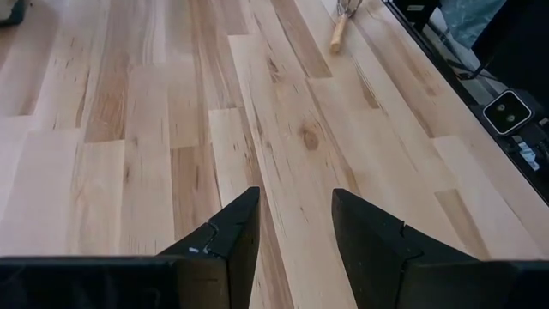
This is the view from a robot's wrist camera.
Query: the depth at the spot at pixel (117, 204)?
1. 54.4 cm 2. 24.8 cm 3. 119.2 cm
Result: 2
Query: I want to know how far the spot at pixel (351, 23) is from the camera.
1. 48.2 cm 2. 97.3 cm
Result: 1
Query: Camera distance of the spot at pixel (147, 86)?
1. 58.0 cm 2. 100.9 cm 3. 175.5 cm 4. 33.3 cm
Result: 4
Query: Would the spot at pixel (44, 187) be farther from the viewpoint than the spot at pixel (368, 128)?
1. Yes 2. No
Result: 2
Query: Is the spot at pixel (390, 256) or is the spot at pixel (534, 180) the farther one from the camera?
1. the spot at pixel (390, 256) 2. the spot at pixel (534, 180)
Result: 2
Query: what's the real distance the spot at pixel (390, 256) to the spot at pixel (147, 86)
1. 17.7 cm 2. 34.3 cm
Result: 2
